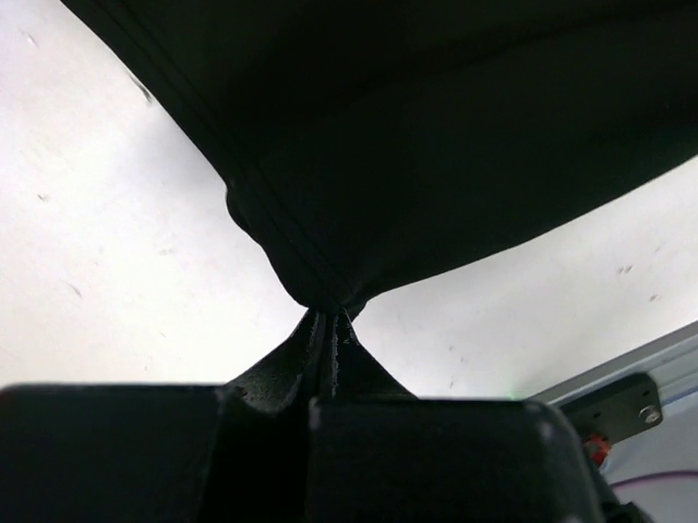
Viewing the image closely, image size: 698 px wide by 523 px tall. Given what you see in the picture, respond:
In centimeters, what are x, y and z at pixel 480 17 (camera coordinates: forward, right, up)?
(17.1, 5.4, 10.0)

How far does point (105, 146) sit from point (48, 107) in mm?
24

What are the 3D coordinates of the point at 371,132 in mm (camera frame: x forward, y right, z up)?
(188, 11, 58)

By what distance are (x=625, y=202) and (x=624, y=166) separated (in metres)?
0.034

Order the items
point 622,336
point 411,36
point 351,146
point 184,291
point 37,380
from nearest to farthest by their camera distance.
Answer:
point 411,36, point 351,146, point 184,291, point 37,380, point 622,336

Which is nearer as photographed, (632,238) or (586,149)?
(586,149)

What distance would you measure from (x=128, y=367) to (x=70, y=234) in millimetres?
91

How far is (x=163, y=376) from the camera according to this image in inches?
10.29

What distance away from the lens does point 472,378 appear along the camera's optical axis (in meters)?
0.303

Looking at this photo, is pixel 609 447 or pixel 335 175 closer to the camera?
pixel 335 175

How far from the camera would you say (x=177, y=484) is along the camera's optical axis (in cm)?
3.0

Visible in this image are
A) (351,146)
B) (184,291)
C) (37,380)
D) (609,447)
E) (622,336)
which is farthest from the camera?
(609,447)

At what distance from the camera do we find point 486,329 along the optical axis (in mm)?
278

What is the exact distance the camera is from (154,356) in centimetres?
25.2

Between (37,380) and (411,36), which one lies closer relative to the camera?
(411,36)

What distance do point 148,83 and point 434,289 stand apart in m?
0.179

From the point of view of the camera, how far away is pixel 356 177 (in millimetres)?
196

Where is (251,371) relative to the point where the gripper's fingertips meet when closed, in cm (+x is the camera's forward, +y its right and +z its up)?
(-6.0, -1.4, -0.5)

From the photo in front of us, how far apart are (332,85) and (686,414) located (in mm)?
391

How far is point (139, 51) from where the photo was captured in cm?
16.3

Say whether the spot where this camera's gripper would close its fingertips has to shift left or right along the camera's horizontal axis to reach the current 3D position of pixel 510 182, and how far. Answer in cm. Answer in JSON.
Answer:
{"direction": "right", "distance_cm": 8.6}

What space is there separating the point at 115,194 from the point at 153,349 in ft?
0.321

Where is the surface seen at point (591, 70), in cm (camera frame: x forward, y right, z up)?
(18.6, 10.8, 8.6)

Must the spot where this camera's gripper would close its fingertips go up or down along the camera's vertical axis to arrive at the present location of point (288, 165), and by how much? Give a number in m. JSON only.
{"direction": "up", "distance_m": 0.062}

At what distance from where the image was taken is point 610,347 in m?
0.305

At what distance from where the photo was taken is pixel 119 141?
0.600ft

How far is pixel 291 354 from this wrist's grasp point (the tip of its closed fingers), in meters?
0.052
